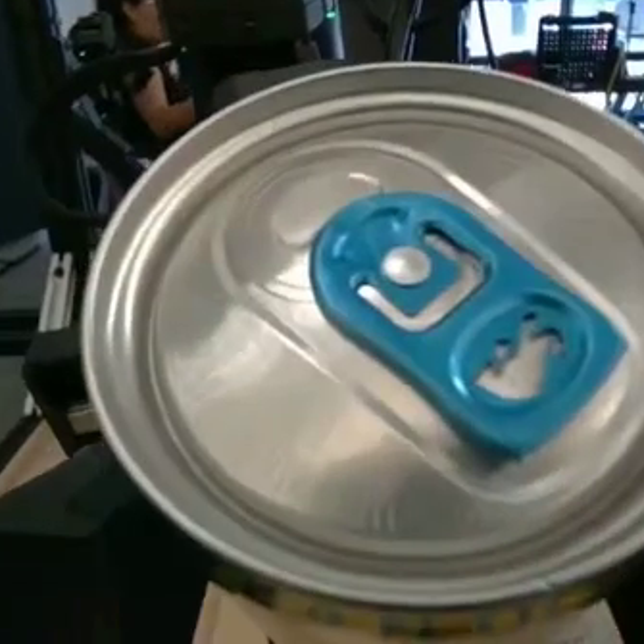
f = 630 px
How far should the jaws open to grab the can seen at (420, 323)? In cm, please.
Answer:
~6.5 cm
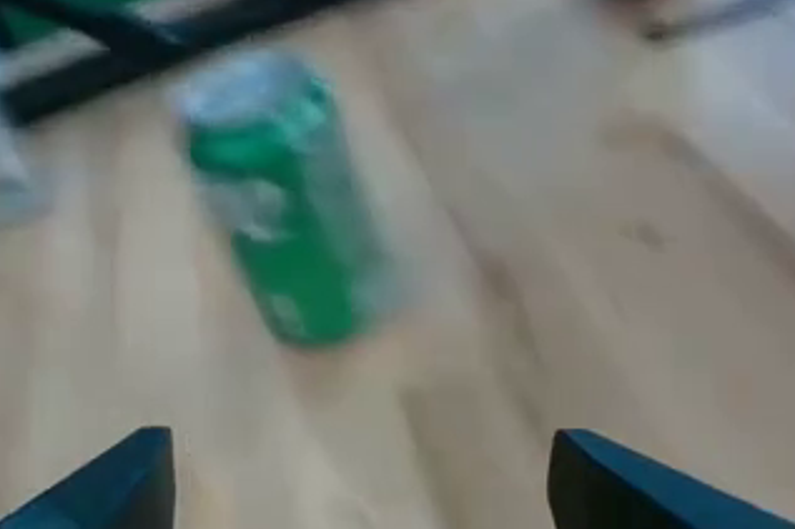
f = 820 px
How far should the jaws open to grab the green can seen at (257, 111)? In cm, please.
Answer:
~5.7 cm
